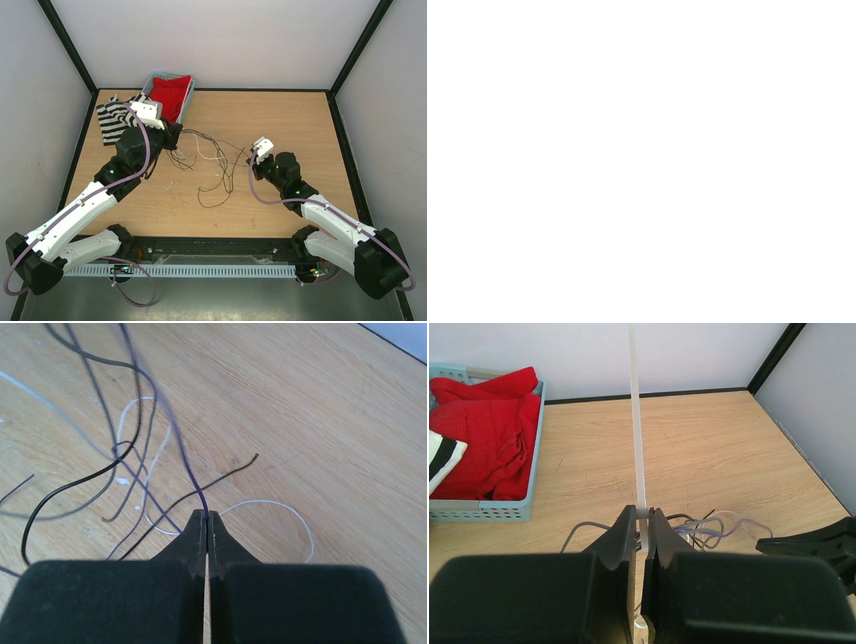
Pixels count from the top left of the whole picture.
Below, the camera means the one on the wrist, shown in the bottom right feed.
**How far back from the lens is pixel (444,607)?
[A] 0.005m
[B] 0.016m
[C] 0.031m
[D] 0.009m**
C

**Estimate the distance between the camera and pixel (733,363).
[A] 1.639m
[B] 0.779m**
B

**Compute the depth of pixel (600,362) in camera coordinates.
[A] 0.195m
[B] 0.344m
[C] 0.607m
[D] 0.111m**
C

**Looking at this photo, what's the depth of pixel (679,438)?
[A] 0.643m
[B] 2.963m
[C] 0.299m
[D] 1.380m**
A

**How far is pixel (762,445) from me, looking through this camera?
[A] 0.705m
[B] 1.422m
[C] 2.866m**
A

**For pixel (776,509) and pixel (541,508), how much farther from the camera is the first?
[A] 0.360m
[B] 0.131m
[C] 0.217m**
B

**Next, the distance between pixel (762,445) and pixel (679,438).
[A] 0.241m
[B] 0.083m
[C] 0.169m
[D] 0.118m**
A

